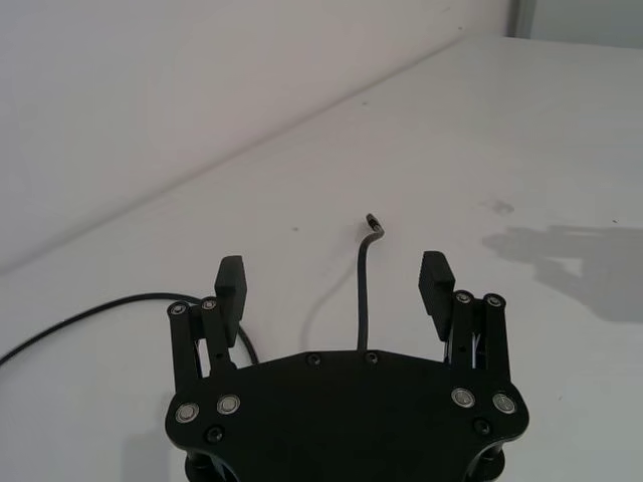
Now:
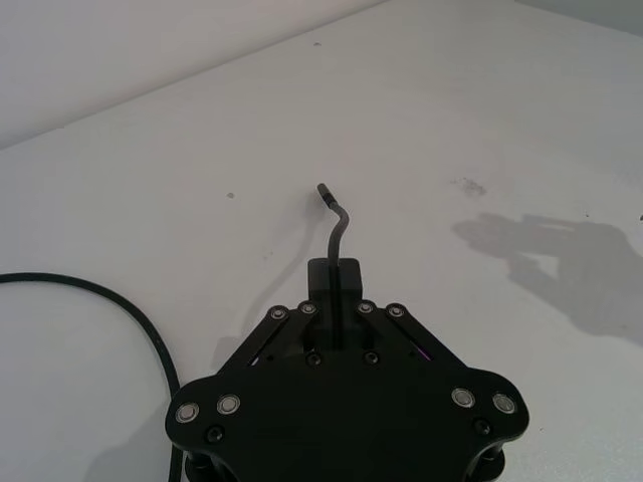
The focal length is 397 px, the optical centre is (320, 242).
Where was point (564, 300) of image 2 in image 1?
[586, 294]
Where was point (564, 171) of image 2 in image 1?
[593, 184]
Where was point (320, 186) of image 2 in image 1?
[368, 215]
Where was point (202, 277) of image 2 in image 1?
[274, 293]
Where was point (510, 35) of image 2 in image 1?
[546, 70]
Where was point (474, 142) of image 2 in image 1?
[505, 168]
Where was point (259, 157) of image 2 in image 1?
[317, 199]
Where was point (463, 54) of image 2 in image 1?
[499, 94]
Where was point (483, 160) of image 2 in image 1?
[513, 182]
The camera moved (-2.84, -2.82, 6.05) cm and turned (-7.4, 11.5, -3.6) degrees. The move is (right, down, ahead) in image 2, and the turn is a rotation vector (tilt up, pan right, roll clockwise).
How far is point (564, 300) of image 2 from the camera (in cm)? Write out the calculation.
Match in image 1: (586, 294)
Lens distortion: small
Without the rotation = (586, 294) rotated by (7.4, -11.5, 3.6) degrees = (479, 252)
Parallax in x = 479 − 564 = -85 px
Pixels from centre = 479 − 320 = 159 px
Depth = (focal length × move right − pixels from centre × move ahead) / parallax = (397 × (-2.84) − 159 × 6.05) / (-85) = (-1127.48 − 961.95) / (-85) = -2089.43 / (-85) = 24.6 cm
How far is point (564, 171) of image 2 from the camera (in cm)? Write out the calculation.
Match in image 1: (593, 184)
Lens distortion: small
Without the rotation = (593, 184) rotated by (7.4, -11.5, 3.6) degrees = (498, 153)
Parallax in x = 498 − 564 = -66 px
Pixels from centre = 498 − 320 = 178 px
Depth = (focal length × move right − pixels from centre × move ahead) / parallax = (397 × (-2.84) − 178 × 6.05) / (-66) = (-1127.48 − 1076.9) / (-66) = -2204.38 / (-66) = 33.4 cm
